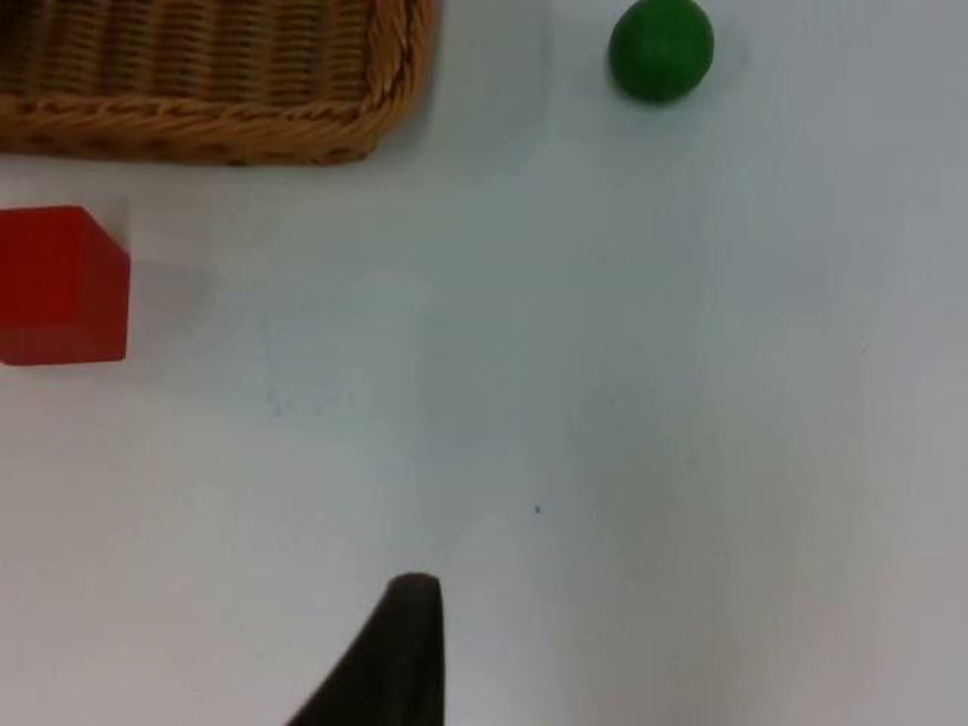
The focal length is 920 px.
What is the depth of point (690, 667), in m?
0.345
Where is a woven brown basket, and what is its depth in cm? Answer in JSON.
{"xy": [209, 82], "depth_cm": 40.7}
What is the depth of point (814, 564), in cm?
35.5
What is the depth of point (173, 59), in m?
0.411
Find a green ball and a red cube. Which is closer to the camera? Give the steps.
Green ball: pixel (660, 49), depth ≈ 38.2 cm
Red cube: pixel (65, 273), depth ≈ 34.4 cm
Comparison: 34.4 < 38.2
Answer: red cube
